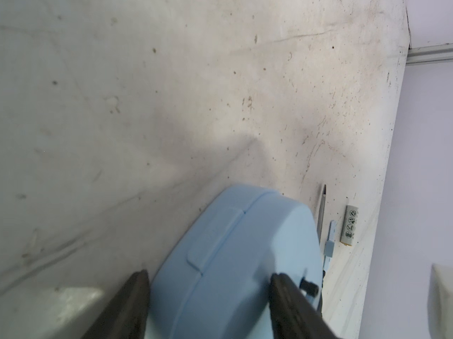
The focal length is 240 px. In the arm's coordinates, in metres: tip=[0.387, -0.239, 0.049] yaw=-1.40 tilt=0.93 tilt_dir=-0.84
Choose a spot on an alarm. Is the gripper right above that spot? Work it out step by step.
Alarm: pixel (227, 254)
Where the gripper would land: (212, 286)
Offset right in the image ~ 0.003 m
Offset up in the image ~ 0.013 m
Image right, in the arm's axes = (cos(yaw), sin(yaw)) = (cos(-1.40), sin(-1.40)) = (0.170, -0.985)
Image up, in the arm's axes = (-sin(yaw), cos(yaw)) = (0.985, 0.170)
Move = offset right * image right + offset up * image up = 0.003 * (0.170, -0.985) + 0.013 * (0.985, 0.170) = (0.013, -0.001) m
Target = tip + move = (0.387, -0.239) + (0.013, -0.001) = (0.400, -0.240) m
Length of the move = sqrt(0.013**2 + (-0.001)**2) = 0.013 m
Lined up (within 0.02 m)? 0.013 < 0.02, so yes
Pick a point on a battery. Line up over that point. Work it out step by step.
Battery: pixel (349, 226)
Where the gripper would land: (212, 286)
Offset right in the image ~ 0.285 m
Offset up in the image ~ -0.048 m (measured in the arm's xy plane; from this camera angle, the point appears above the landing spot)
Image right, in the arm's axes = (cos(yaw), sin(yaw)) = (cos(-1.40), sin(-1.40)) = (0.170, -0.985)
Image up, in the arm's axes = (-sin(yaw), cos(yaw)) = (0.985, 0.170)
Move = offset right * image right + offset up * image up = 0.285 * (0.170, -0.985) + (-0.048) * (0.985, 0.170) = (0.001, -0.289) m
Target = tip + move = (0.387, -0.239) + (0.001, -0.289) = (0.388, -0.528) m
Length of the move = sqrt(0.001**2 + (-0.289)**2) = 0.289 m
Lined up before moving (within 0.02 m)? 0.289 >= 0.02, so no
